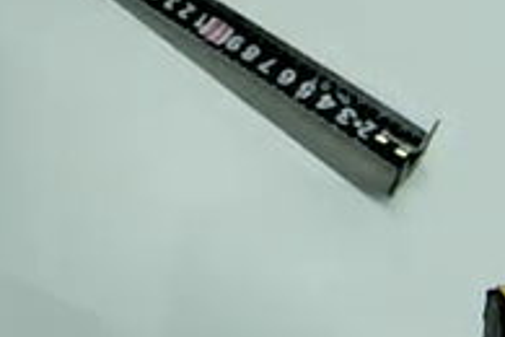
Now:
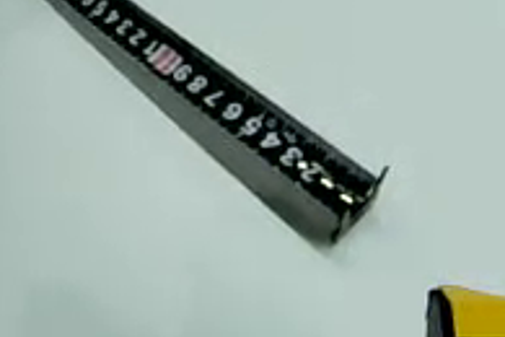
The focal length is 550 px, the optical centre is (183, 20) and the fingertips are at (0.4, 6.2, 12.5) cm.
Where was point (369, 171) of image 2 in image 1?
[420, 127]
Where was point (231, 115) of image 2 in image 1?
[286, 80]
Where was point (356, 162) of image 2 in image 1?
[407, 119]
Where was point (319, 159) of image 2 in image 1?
[373, 117]
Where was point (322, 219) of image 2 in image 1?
[380, 172]
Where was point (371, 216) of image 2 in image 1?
[424, 167]
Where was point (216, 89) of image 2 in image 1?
[269, 57]
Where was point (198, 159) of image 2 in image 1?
[252, 123]
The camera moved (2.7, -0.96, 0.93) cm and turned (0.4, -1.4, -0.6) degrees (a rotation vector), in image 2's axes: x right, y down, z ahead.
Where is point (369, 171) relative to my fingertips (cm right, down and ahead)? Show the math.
Same point in image 1: (420, 127)
Lens distortion: too large to triangulate
Depth ≈ 18.9 cm
Right of the camera ≈ 6.8 cm
Down from the camera ≈ 5.6 cm
Offset = (right, down, depth) − fingertips = (6.8, 5.6, 18.9) − (0.4, 6.2, 12.5) = (6.4, -0.6, 6.4) cm
Between the fingers? no
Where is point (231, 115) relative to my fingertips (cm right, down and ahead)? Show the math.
Same point in image 1: (286, 80)
Lens distortion: small
Corrected for the turn = (286, 80) rotated by (-0.4, 1.4, 0.6) degrees = (299, 85)
Disparity in x = 299 − 231 = 68 px
Pixels from centre = 299 − 183 = 116 px
Depth = (focal length × move right − pixels from centre × move ahead) ÷ disparity = (550 × 2.7 − 116 × 0.93) ÷ 68 = (1485 − 107.88) ÷ 68 = 1377.12 ÷ 68 = 20.3 cm
Right of the camera = (x − centre x) × depth ÷ focal length = (231 − 183) × 20.3 ÷ 550 = 1.8 cm
Down from the camera = (y − centre y) × depth ÷ focal length = (115 − 20) × 20.3 ÷ 550 = 3.5 cm
Offset = (right, down, depth) − fingertips = (1.8, 3.5, 20.3) − (0.4, 6.2, 12.5) = (1.4, -2.7, 7.8) cm
Between the fingers? no
